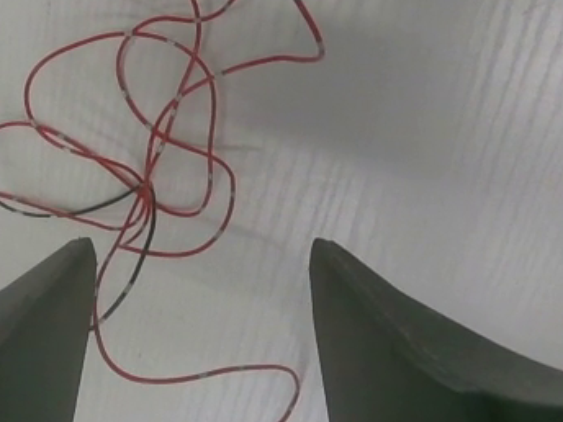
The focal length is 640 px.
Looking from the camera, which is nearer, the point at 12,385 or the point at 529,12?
the point at 12,385

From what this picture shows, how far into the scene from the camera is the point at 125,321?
0.250m

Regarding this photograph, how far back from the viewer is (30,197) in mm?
240

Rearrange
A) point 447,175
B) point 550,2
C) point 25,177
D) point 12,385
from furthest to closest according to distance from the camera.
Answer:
1. point 25,177
2. point 447,175
3. point 550,2
4. point 12,385

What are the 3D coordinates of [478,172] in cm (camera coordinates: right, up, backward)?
(6.1, 1.2, -20.6)

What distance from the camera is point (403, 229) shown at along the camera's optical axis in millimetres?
217

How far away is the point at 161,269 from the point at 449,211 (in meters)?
0.105

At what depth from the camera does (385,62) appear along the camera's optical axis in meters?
0.200

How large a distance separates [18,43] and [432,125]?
14.6cm

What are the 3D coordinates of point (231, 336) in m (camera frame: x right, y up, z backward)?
(-0.019, -0.047, -0.243)

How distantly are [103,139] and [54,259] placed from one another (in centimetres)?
11.1

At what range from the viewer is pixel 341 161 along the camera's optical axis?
21.3 cm

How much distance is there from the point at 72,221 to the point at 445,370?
19.0 cm

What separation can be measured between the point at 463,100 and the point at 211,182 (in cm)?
8.6

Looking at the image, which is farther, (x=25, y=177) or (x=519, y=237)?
(x=25, y=177)

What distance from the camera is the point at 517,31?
191mm

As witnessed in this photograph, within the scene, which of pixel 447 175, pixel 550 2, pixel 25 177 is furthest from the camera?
pixel 25 177

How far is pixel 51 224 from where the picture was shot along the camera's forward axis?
0.242m

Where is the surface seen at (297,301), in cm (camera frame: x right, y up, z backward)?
(0.5, -3.2, -23.3)

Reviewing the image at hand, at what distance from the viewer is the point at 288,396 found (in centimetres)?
24.7

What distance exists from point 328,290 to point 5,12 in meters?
0.161

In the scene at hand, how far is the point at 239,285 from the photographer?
0.235 m

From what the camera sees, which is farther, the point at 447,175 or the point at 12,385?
the point at 447,175
